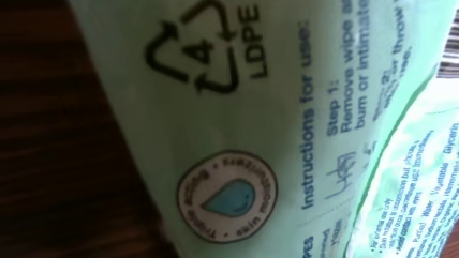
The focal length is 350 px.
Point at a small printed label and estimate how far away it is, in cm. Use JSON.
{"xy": [227, 185], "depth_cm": 6.4}
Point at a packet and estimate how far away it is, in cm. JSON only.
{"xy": [297, 109], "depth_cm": 6.1}
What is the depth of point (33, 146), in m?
0.07
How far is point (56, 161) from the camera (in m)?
0.07
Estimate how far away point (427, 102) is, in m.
0.09
